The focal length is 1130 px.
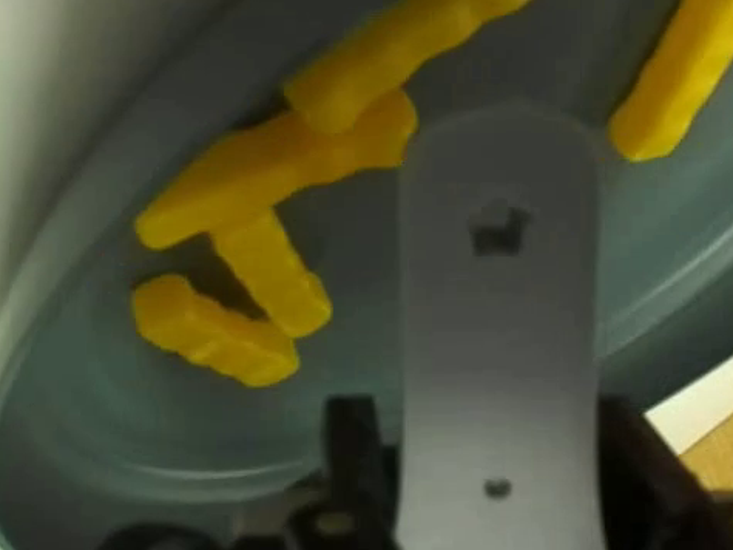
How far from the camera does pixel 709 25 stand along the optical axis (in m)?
0.228

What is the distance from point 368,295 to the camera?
0.273 metres

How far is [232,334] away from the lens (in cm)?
23.4

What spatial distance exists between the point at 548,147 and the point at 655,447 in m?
0.041

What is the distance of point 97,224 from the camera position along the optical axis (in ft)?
0.524

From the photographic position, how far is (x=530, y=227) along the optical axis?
15.0 centimetres

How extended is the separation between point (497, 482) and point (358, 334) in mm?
128

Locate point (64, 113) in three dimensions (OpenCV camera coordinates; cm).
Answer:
(-5.0, -2.7, 18.3)

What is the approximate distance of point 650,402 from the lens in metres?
0.360

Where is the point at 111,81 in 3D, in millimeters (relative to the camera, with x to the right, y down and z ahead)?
(-41, -32, 182)

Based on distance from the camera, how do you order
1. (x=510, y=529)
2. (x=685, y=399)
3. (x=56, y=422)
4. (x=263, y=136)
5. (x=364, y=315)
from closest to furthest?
(x=510, y=529)
(x=263, y=136)
(x=56, y=422)
(x=364, y=315)
(x=685, y=399)

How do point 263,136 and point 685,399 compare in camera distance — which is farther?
point 685,399

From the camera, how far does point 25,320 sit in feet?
0.562

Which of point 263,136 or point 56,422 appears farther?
point 56,422

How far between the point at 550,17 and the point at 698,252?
13.8 centimetres

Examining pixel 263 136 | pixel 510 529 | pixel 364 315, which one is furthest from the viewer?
pixel 364 315

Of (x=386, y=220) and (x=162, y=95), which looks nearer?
(x=162, y=95)

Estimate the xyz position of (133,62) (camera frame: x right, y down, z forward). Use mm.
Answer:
(-38, -34, 182)

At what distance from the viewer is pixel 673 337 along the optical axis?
350 millimetres

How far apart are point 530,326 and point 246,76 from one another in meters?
0.050

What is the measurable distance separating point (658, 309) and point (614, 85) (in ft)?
0.385

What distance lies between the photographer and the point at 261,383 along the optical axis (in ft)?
0.895

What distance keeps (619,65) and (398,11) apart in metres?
0.080
